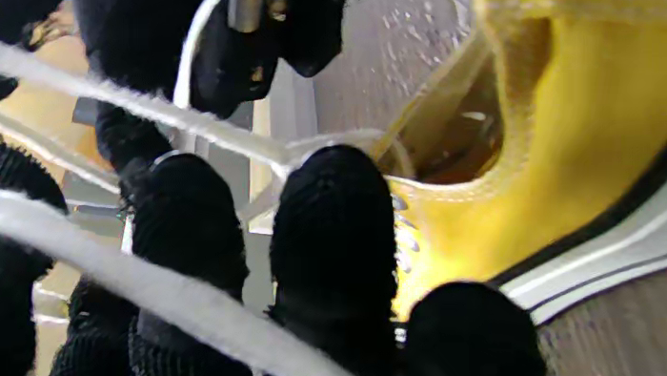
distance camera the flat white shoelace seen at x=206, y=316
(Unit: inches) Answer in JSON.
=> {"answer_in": 2.8}
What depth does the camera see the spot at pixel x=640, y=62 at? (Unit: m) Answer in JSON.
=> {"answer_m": 0.094}
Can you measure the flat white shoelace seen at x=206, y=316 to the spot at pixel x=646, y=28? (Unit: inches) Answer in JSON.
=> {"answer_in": 3.1}
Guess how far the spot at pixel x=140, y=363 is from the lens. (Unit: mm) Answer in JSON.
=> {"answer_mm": 75}
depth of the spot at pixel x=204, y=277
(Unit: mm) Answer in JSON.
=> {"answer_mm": 75}
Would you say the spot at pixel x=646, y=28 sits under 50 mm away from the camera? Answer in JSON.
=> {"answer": false}
